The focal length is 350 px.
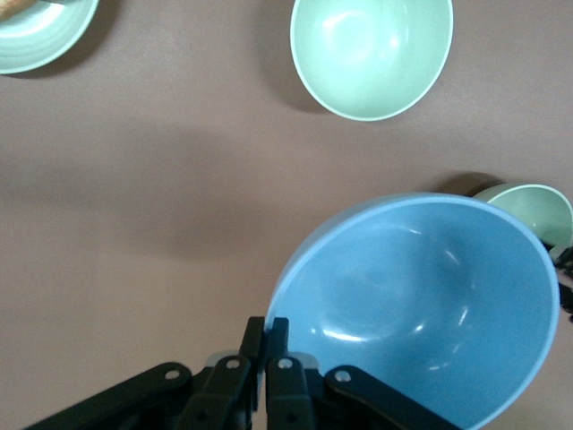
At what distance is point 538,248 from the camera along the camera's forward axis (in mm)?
144

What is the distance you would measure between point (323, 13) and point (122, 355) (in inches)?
17.13

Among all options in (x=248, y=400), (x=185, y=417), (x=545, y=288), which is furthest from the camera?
(x=545, y=288)

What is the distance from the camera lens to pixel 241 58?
0.322 metres

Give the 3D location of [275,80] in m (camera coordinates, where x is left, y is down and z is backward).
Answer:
(0.013, -0.133, -0.333)

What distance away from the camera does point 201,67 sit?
321mm

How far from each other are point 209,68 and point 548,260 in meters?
0.300

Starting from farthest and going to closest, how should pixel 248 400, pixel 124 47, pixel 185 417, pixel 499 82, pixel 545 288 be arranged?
pixel 499 82 → pixel 124 47 → pixel 545 288 → pixel 248 400 → pixel 185 417

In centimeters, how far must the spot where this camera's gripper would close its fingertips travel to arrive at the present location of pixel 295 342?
2.3

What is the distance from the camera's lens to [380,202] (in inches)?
5.61

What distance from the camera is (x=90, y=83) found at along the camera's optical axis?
1.033ft

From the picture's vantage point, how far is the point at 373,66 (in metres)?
0.325

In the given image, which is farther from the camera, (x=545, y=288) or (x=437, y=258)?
(x=437, y=258)

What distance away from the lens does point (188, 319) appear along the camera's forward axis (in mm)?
414

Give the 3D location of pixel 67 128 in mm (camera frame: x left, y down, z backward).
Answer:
(210, -85, -325)

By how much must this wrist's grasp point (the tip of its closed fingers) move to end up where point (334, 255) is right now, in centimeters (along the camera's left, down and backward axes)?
(-3.4, -4.3, -2.0)

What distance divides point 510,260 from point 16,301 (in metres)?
0.467

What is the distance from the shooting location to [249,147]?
352 mm

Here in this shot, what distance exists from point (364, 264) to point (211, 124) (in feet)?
0.734

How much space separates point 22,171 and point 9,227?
6.4cm

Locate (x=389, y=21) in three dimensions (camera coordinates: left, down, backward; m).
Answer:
(-0.091, -0.178, -0.311)

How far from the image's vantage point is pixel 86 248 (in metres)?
0.368

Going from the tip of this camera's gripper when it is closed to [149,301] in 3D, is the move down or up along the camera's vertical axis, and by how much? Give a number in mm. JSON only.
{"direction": "down", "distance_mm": 33}

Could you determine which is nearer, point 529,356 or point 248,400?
point 248,400

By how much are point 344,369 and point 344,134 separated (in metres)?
0.285

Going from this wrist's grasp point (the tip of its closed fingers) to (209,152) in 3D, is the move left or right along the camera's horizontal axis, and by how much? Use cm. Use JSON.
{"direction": "left", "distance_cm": 7.0}

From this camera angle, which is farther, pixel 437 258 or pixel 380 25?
pixel 380 25
